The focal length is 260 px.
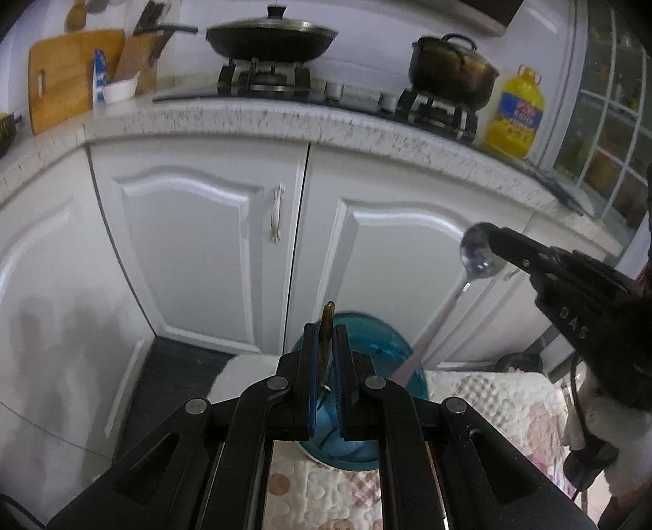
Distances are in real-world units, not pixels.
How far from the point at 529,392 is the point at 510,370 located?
44.0cm

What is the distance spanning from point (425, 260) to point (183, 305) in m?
0.605

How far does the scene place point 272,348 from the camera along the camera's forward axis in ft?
2.402

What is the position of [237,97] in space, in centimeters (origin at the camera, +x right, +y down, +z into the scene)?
(-14.6, -27.7, 35.0)

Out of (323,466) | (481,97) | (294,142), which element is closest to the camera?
(323,466)

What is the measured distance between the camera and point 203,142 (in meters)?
0.340

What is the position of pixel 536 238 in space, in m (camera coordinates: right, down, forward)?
(0.455, -0.061, 0.427)

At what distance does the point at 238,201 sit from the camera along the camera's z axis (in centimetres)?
41.4

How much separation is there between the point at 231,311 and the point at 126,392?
0.442 metres

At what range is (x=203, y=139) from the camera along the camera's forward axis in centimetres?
33.5

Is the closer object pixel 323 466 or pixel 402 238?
pixel 323 466

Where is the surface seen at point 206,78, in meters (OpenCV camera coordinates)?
(-0.425, -0.673, 0.688)

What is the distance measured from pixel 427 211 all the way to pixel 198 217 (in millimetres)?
407

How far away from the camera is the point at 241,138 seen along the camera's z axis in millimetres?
338

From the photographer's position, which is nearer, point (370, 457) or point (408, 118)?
point (370, 457)

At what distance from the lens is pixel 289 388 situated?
0.243 ft

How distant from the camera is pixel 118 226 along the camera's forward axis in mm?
448

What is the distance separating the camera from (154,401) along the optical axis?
60.2cm

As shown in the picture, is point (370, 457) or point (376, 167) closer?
point (370, 457)

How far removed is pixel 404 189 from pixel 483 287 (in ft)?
1.084

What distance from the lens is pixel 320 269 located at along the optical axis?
0.512 meters

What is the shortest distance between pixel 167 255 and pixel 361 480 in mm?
551

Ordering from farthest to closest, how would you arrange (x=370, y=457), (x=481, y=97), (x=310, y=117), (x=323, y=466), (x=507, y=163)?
(x=481, y=97)
(x=507, y=163)
(x=310, y=117)
(x=323, y=466)
(x=370, y=457)
